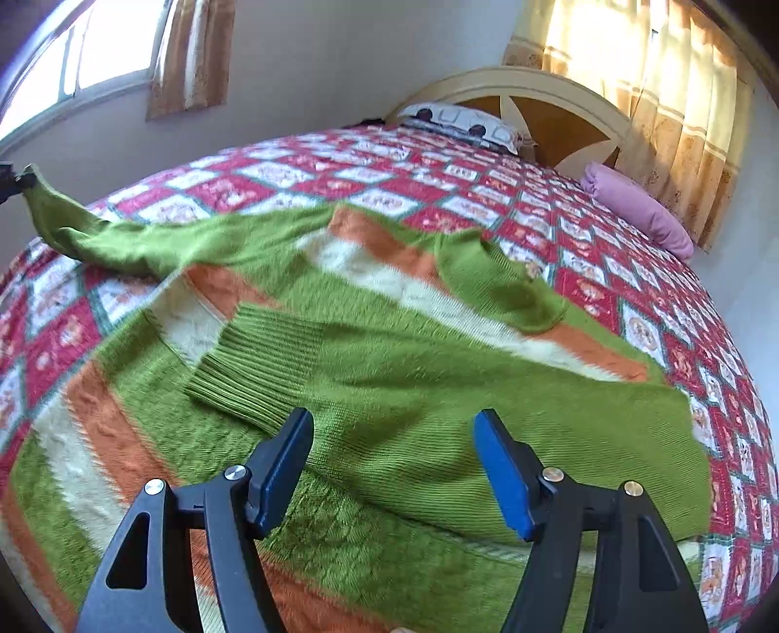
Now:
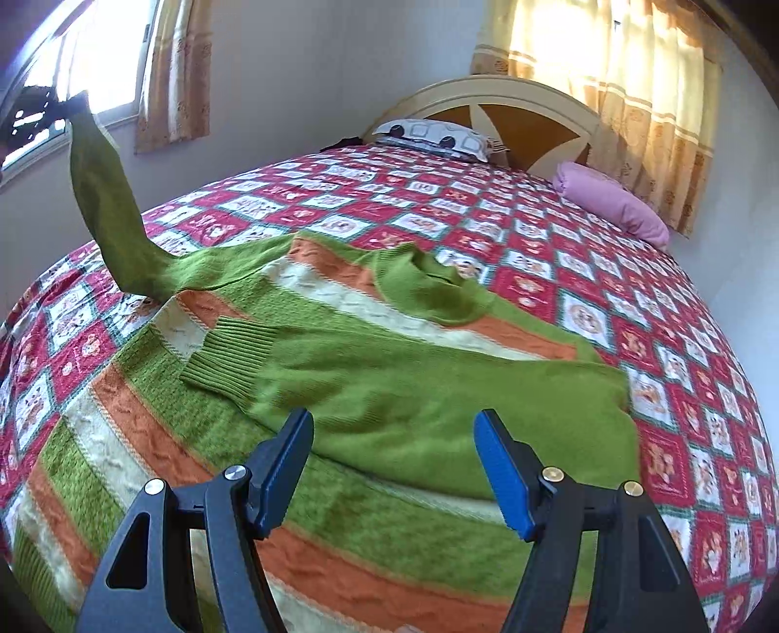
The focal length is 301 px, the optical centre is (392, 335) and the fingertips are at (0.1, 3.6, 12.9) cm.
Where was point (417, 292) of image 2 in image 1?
[494, 289]
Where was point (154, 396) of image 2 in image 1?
[148, 416]
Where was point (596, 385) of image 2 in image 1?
[674, 412]
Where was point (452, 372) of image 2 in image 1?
[550, 396]
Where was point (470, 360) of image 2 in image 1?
[563, 380]
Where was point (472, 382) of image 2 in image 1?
[571, 409]
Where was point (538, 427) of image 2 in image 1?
[631, 462]
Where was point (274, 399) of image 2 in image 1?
[331, 433]
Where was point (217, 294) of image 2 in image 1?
[237, 271]
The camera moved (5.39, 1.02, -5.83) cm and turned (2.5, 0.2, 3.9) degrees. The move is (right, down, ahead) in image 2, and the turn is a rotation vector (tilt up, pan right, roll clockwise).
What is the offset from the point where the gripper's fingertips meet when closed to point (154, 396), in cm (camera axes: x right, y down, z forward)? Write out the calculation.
Match in image 1: (148, 416)
Lens distortion: too large to triangulate
Depth by eye ≈ 17.2 cm
Right of the camera ≈ -18.1 cm
Down from the camera ≈ 4.7 cm
From the fingertips = (right, down, depth) − fingertips = (-18.1, 4.7, 17.2) − (0.1, 3.6, 12.9) = (-18.2, 1.1, 4.3) cm
Is that point where the fingertips would close? no
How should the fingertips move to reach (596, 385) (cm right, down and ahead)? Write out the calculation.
Match in image 1: (674, 412)
Lens distortion: too large to triangulate
Depth by eye ≈ 21.7 cm
Right of the camera ≈ 18.0 cm
Down from the camera ≈ 4.4 cm
From the fingertips = (right, down, depth) − fingertips = (18.0, 4.4, 21.7) − (0.1, 3.6, 12.9) = (17.9, 0.8, 8.8) cm
Is that point where the fingertips would close? no
